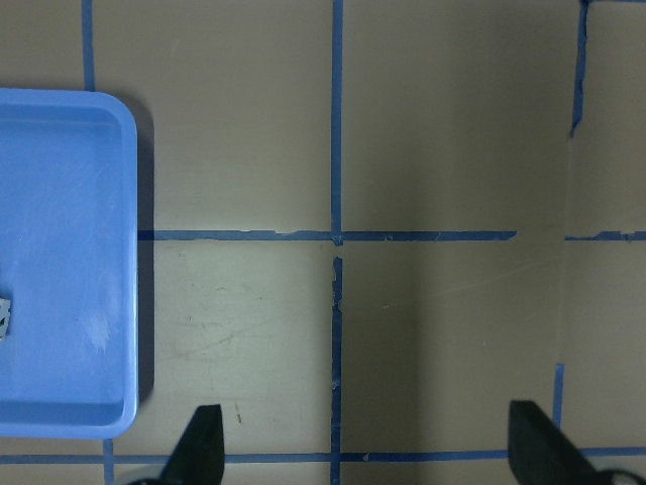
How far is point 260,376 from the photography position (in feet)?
1.601

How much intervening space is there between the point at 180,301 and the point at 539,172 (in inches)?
15.29

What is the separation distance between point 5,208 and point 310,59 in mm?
332

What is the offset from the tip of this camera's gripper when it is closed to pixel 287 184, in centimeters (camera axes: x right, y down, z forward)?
(-5.1, -11.7, 30.7)

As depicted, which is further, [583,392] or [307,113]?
[583,392]

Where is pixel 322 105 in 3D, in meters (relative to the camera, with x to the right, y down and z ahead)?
(-0.003, -0.136, 0.460)

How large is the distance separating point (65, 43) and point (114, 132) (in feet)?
0.311

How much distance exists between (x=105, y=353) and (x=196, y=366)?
0.092 m

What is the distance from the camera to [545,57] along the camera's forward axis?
0.464 metres

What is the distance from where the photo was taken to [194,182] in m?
0.463

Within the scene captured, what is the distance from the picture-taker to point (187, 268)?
18.59 inches

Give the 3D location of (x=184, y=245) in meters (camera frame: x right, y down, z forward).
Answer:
(-0.142, 0.001, 0.469)

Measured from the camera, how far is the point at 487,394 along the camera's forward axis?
1.642 feet

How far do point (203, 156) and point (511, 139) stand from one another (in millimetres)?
308

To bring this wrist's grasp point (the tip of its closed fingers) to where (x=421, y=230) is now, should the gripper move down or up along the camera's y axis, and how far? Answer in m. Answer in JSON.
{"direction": "up", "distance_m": 0.071}

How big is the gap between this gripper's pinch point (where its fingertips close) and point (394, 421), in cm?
36.9

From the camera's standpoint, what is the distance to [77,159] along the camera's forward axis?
454mm

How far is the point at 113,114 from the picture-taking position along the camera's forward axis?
1.394 feet

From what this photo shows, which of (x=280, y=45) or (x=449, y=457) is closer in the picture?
(x=280, y=45)

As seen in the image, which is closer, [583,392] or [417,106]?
[417,106]

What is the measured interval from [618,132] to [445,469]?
1.302 ft

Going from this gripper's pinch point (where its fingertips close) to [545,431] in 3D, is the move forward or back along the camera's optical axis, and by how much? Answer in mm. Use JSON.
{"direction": "back", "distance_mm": 37}

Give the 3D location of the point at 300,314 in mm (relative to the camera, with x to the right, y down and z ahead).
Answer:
(-26, 73, 483)

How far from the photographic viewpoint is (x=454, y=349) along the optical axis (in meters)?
0.493

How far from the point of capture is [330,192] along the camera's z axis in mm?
470
